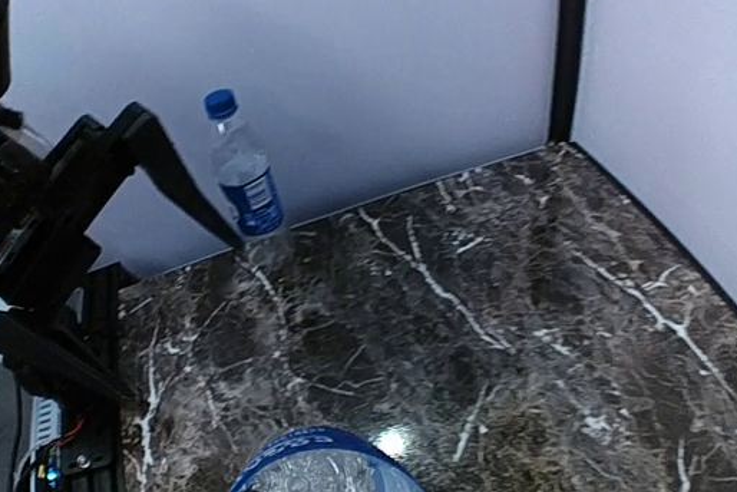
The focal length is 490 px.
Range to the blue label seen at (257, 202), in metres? Maybe 0.527m.
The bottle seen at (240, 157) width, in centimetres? My estimate is 5.6cm.
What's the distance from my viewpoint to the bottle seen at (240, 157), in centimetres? The camera is 49.0cm from the bottle seen at (240, 157).
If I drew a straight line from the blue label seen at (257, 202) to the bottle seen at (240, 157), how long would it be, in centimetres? About 5.8cm.
